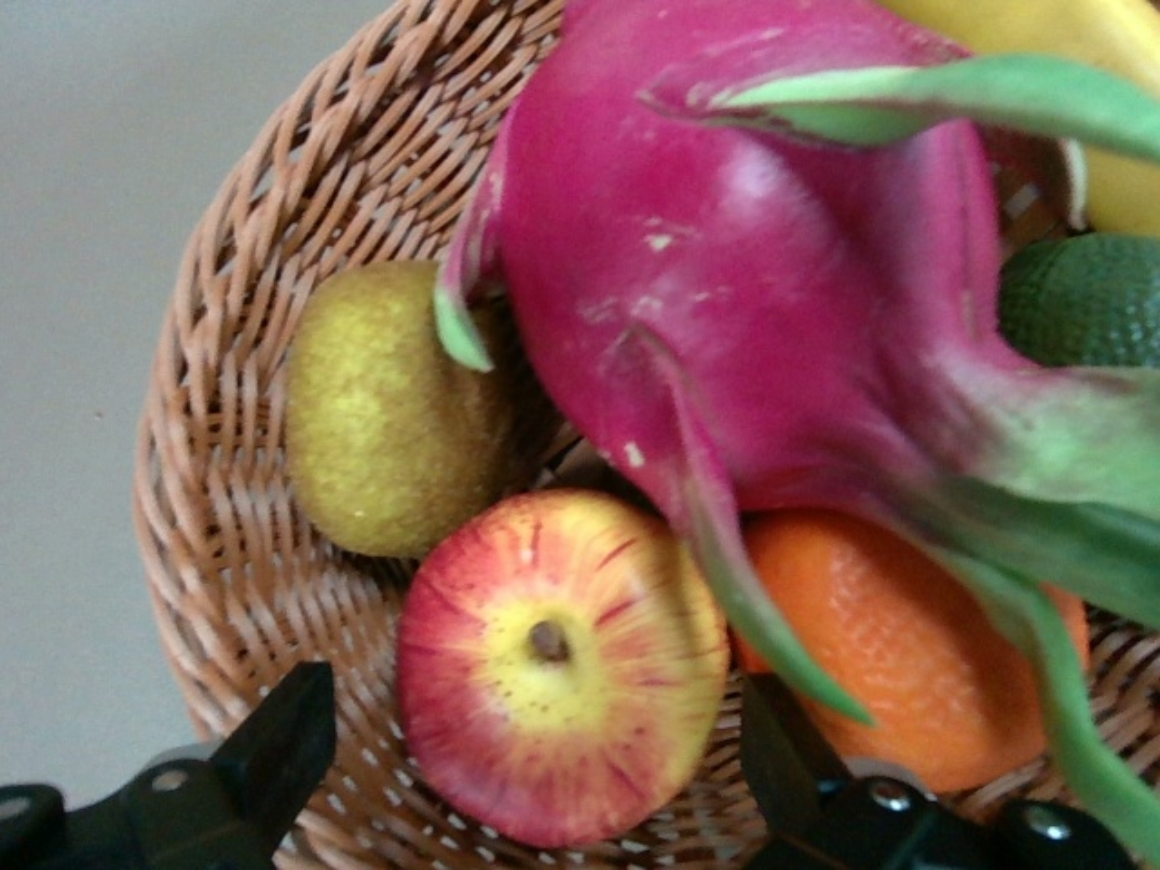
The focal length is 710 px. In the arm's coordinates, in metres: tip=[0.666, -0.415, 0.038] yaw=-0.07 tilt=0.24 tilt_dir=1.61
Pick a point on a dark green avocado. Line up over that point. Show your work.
Dark green avocado: pixel (1088, 299)
Spot straight below the gripper: (541, 708)
Error right in the picture ≈ 0.119 m
Error up in the picture ≈ 0.087 m
Picture right, in the arm's axes = (cos(yaw), sin(yaw)) = (cos(-0.07), sin(-0.07)) = (0.998, -0.070)
Picture up, in the arm's axes = (-sin(yaw), cos(yaw)) = (0.070, 0.998)
Move = error right × picture right + error up × picture up = 0.119 × (0.998, -0.070) + 0.087 × (0.070, 0.998) = (0.125, 0.078) m
Target = tip + move = (0.666, -0.415) + (0.125, 0.078) = (0.791, -0.337) m
Distance to move = √(0.125² + 0.078²) = 0.147 m
Lined up already (within 0.02 m)? 0.147 ≥ 0.02, so no
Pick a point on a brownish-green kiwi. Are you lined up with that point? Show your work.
Brownish-green kiwi: pixel (390, 437)
Spot straight below the gripper: (541, 708)
Error right in the picture ≈ -0.028 m
Error up in the picture ≈ 0.061 m
Picture right, in the arm's axes = (cos(yaw), sin(yaw)) = (cos(-0.07), sin(-0.07)) = (0.998, -0.070)
Picture up, in the arm's axes = (-sin(yaw), cos(yaw)) = (0.070, 0.998)
Move = error right × picture right + error up × picture up = -0.028 × (0.998, -0.070) + 0.061 × (0.070, 0.998) = (-0.024, 0.063) m
Target = tip + move = (0.666, -0.415) + (-0.024, 0.063) = (0.642, -0.352) m
Distance to move = √((-0.024)² + 0.063²) = 0.067 m
Lined up (within 0.02 m)? 0.067 ≥ 0.02, so no
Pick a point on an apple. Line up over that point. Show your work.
Apple: pixel (559, 662)
Spot straight below the gripper: (541, 708)
Error right in the picture ≈ 0.006 m
Error up in the picture ≈ 0.014 m
Picture right, in the arm's axes = (cos(yaw), sin(yaw)) = (cos(-0.07), sin(-0.07)) = (0.998, -0.070)
Picture up, in the arm's axes = (-sin(yaw), cos(yaw)) = (0.070, 0.998)
Move = error right × picture right + error up × picture up = 0.006 × (0.998, -0.070) + 0.014 × (0.070, 0.998) = (0.007, 0.014) m
Target = tip + move = (0.666, -0.415) + (0.007, 0.014) = (0.673, -0.401) m
Distance to move = √(0.007² + 0.014²) = 0.016 m
Lined up already (within 0.02 m)? 0.016 < 0.02, so yes
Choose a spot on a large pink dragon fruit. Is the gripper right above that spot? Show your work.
Large pink dragon fruit: pixel (725, 309)
Spot straight below the gripper: (541, 708)
Error right in the picture ≈ 0.036 m
Error up in the picture ≈ 0.075 m
Picture right, in the arm's axes = (cos(yaw), sin(yaw)) = (cos(-0.07), sin(-0.07)) = (0.998, -0.070)
Picture up, in the arm's axes = (-sin(yaw), cos(yaw)) = (0.070, 0.998)
Move = error right × picture right + error up × picture up = 0.036 × (0.998, -0.070) + 0.075 × (0.070, 0.998) = (0.041, 0.072) m
Target = tip + move = (0.666, -0.415) + (0.041, 0.072) = (0.707, -0.343) m
Distance to move = √(0.041² + 0.072²) = 0.083 m
Lined up (within 0.02 m)? 0.083 ≥ 0.02, so no
